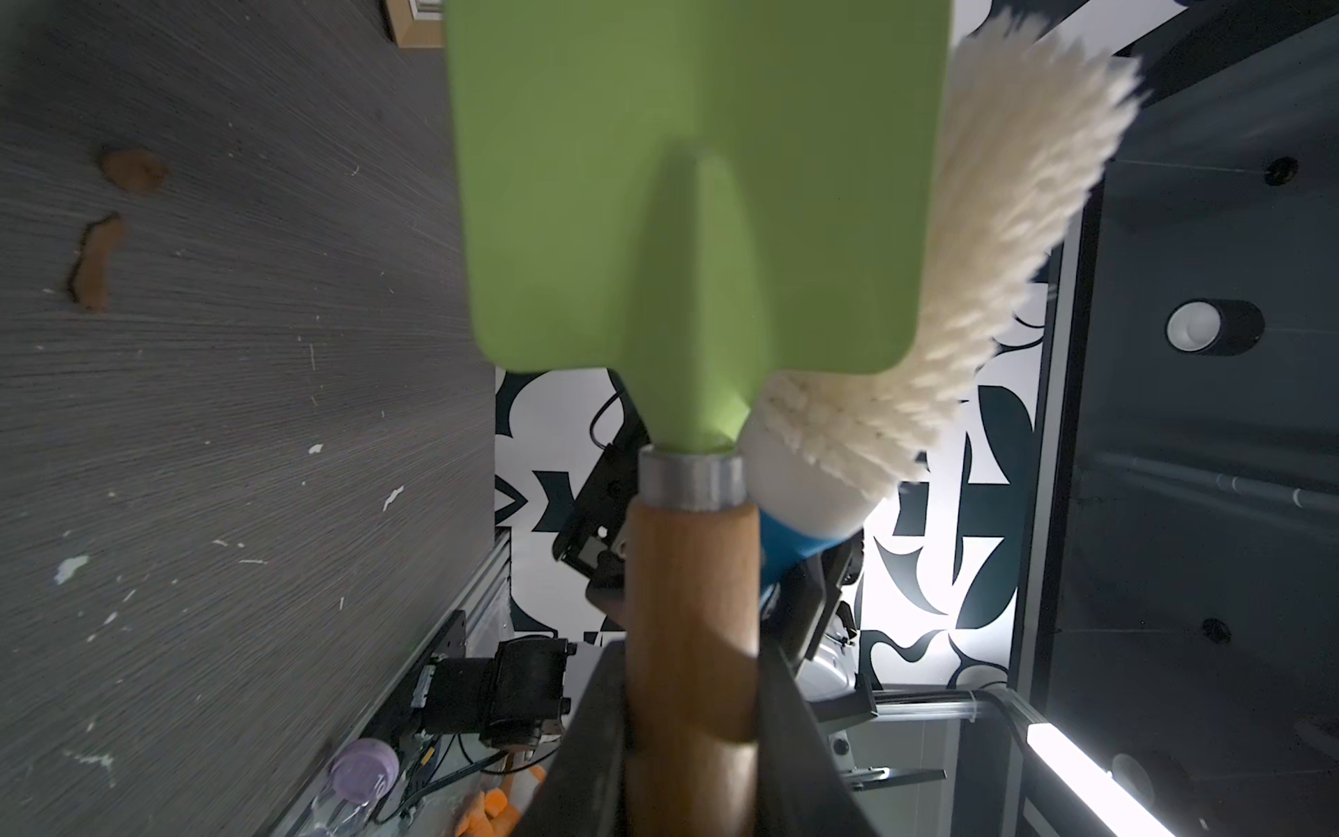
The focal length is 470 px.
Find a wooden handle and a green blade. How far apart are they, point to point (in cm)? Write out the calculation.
Wooden handle: pixel (690, 623), depth ≈ 6.6 cm
Green blade: pixel (694, 149), depth ≈ 6.2 cm
Gap across the image ≈ 6.1 cm
Depth gap = 6.6 − 6.2 = 0.4 cm
Distance = √(gap across the image² + depth gap²) = √(6.1² + 0.4²) = 6.1 cm
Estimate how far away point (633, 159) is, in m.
0.062
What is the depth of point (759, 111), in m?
0.061
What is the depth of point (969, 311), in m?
0.080
